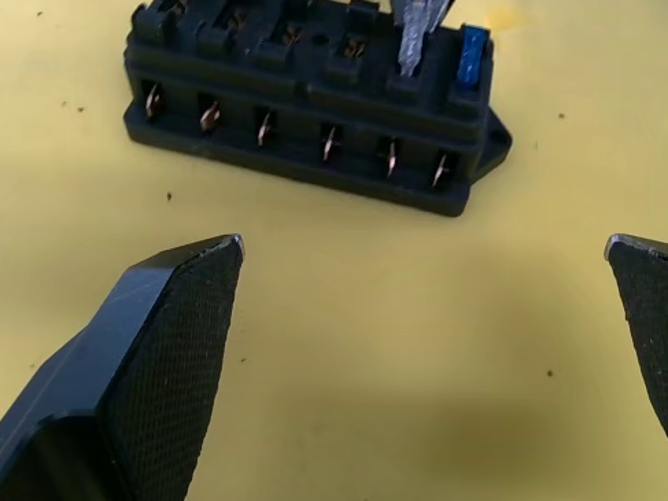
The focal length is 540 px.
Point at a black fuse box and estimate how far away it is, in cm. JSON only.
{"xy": [255, 74], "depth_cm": 13.3}
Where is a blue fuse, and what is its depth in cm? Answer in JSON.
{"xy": [475, 36], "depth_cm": 13.4}
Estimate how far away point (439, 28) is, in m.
0.14
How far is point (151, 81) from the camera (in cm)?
14.2
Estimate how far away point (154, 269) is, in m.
0.08
